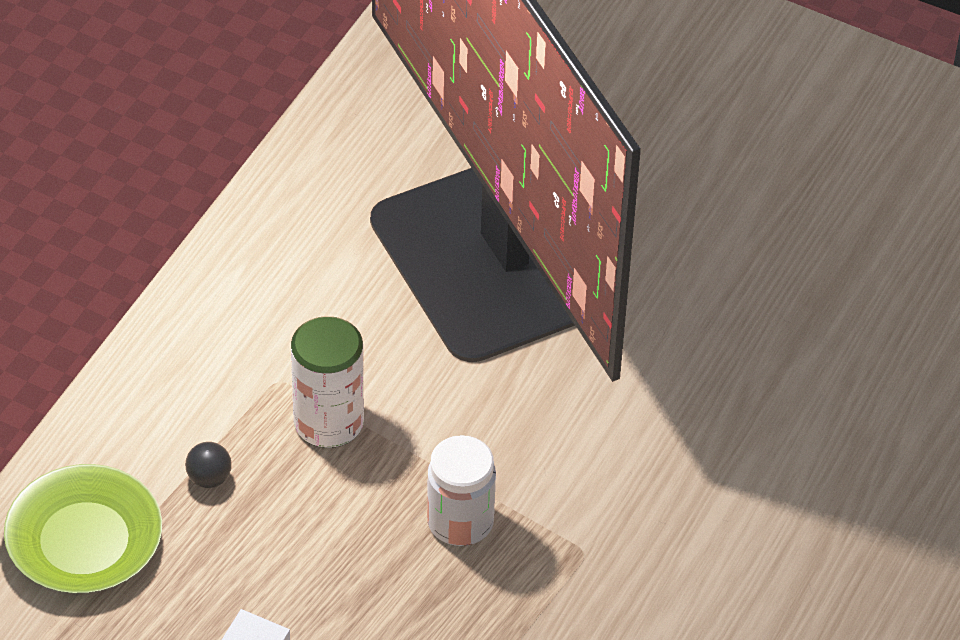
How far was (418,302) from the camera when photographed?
3181mm

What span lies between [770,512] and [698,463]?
85mm

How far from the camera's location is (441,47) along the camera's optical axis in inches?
122.44

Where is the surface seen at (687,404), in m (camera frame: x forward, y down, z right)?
(3.113, 0.080, 0.197)

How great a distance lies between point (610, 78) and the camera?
337.5cm

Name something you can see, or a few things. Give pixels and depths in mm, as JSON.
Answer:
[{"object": "jar", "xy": [461, 491], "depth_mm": 2935}, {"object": "plate", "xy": [82, 528], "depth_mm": 3002}]

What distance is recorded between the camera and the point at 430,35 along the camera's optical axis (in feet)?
10.261

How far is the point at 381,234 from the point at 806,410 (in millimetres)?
454

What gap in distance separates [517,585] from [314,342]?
11.33 inches

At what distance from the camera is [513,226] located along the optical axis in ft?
10.165

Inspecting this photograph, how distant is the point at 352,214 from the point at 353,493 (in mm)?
340

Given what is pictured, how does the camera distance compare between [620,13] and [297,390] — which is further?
[620,13]

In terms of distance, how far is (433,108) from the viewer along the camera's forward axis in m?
3.197

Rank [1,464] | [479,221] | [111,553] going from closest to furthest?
[111,553]
[479,221]
[1,464]

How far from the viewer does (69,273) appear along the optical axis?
424.5 centimetres

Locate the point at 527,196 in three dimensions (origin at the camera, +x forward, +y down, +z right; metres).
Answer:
(3.030, -0.114, 0.044)

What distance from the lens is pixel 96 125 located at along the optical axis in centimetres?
440.7

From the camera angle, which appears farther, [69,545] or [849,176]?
[849,176]
